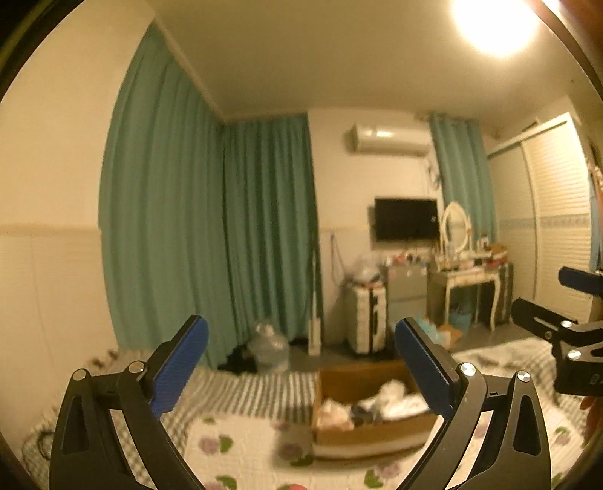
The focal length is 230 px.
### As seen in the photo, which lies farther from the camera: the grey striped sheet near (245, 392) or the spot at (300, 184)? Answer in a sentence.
Of the two, the grey striped sheet near (245, 392) and the spot at (300, 184), the farther is the spot at (300, 184).

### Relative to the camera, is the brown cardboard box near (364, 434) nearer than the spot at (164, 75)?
yes

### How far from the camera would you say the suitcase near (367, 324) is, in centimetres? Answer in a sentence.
The suitcase near (367, 324) appears at a camera distance of 175.7 centimetres.

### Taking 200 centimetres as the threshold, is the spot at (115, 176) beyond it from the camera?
no

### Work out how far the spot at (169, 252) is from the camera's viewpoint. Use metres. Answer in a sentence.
From where the picture was taken, the spot at (169, 252) is about 1.188 metres away.

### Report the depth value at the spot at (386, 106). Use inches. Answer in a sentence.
From the viewpoint of this photo, the spot at (386, 106) is 79.6 inches away.

